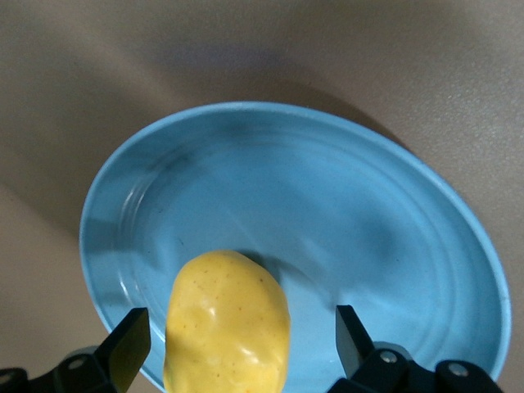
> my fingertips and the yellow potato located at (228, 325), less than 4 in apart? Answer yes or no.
Yes.
